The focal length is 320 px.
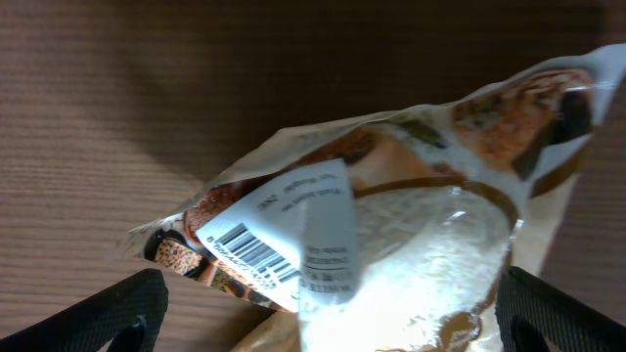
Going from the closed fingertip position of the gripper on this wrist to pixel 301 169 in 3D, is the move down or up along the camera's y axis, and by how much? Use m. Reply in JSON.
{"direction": "up", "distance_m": 0.036}

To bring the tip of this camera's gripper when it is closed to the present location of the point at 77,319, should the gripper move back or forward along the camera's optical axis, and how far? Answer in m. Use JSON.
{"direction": "back", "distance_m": 0.031}

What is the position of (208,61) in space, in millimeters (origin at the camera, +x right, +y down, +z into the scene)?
(-36, -39, 107)

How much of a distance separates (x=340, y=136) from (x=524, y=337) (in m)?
0.07

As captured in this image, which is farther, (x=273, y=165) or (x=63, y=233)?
(x=63, y=233)

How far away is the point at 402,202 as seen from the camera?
0.09 m

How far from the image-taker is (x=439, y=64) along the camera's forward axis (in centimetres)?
10.2

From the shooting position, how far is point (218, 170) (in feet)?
0.41

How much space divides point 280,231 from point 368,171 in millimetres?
29

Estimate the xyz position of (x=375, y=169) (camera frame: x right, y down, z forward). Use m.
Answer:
(0.016, -0.002, 0.087)

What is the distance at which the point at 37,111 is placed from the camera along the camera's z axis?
121 mm

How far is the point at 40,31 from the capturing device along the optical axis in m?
0.11

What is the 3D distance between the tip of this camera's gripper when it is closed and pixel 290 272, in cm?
1.1

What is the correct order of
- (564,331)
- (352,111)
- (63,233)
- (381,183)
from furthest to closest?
(63,233) > (352,111) > (381,183) > (564,331)

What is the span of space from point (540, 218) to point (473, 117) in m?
0.06

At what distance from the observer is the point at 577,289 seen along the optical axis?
5.32 inches

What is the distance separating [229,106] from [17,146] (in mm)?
92

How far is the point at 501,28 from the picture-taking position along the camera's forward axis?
0.315 ft

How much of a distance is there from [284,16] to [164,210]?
0.302ft

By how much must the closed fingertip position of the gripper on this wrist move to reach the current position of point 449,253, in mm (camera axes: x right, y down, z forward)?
(46, -8, 11)

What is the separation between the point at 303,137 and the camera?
0.287 feet

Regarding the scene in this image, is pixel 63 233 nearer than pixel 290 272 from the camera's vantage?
No

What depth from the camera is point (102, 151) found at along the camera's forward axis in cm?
12.5

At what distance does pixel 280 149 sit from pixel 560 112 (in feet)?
0.28

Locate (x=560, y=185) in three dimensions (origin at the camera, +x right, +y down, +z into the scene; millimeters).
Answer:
(86, 3, 110)

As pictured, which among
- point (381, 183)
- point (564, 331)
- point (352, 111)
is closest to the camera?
point (564, 331)
